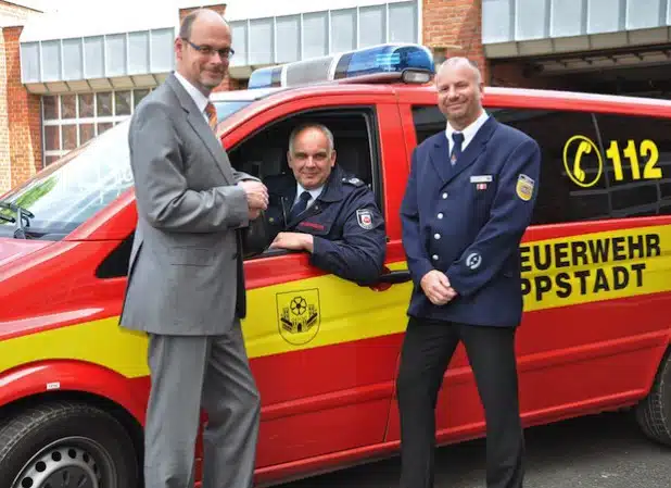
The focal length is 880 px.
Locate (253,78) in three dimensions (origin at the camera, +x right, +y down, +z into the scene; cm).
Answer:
(-42, -84, 448)

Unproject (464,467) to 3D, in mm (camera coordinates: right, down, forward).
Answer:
(640, 1113, 4395)

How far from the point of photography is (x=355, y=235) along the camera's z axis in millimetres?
3398

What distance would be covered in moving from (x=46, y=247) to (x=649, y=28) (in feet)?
30.3

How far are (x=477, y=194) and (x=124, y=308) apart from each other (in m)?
1.30

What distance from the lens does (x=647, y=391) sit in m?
4.35

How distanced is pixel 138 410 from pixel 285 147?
1.20 m

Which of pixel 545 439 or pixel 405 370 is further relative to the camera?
pixel 545 439

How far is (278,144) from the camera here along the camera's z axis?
3.55 meters

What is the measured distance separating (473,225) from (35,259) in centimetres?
152

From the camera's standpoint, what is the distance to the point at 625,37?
35.2ft

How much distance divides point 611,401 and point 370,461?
51.7 inches

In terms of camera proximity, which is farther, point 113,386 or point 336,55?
point 336,55

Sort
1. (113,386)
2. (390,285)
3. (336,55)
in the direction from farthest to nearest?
(336,55) > (390,285) > (113,386)

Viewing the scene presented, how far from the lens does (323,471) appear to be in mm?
3516

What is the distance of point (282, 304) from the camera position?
10.7ft

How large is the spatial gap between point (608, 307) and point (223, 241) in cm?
207

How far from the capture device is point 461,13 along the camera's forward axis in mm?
11938

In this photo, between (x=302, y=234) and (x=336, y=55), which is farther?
(x=336, y=55)

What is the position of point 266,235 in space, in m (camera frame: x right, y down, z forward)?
(-0.25, -0.03, 3.16)

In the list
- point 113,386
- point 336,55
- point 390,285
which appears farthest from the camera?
point 336,55

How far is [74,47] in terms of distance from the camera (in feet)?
49.6

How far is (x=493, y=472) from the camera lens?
324 centimetres
